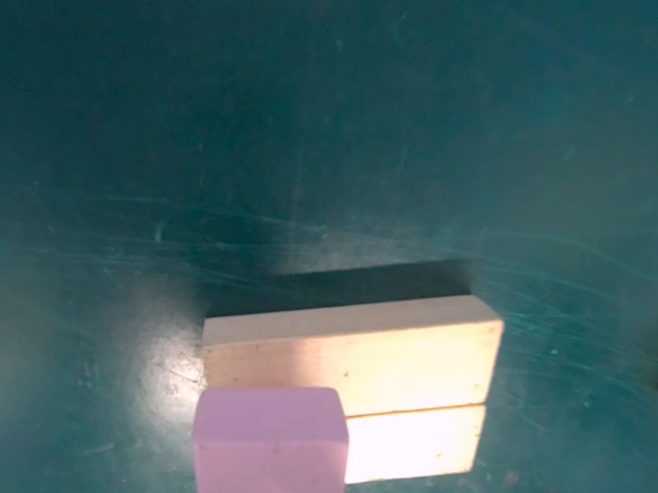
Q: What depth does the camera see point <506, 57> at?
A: 9.8 cm
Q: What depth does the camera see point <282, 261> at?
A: 10.1 cm
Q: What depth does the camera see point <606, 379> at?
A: 13.7 cm
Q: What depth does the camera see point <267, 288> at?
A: 10.3 cm
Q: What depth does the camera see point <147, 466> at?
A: 11.4 cm
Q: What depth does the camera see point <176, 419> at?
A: 11.0 cm
